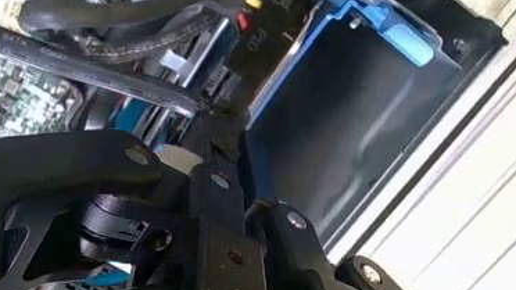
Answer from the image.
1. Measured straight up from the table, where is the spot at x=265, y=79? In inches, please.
5.7
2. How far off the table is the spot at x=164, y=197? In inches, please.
8.4
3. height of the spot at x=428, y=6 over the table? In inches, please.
5.8
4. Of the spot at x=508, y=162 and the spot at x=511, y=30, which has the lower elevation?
spot at x=508, y=162
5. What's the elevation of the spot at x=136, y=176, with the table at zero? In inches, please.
8.5
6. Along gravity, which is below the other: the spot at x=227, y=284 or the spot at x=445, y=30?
spot at x=445, y=30
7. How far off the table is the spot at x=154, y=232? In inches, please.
8.7
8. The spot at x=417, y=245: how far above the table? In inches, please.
0.0
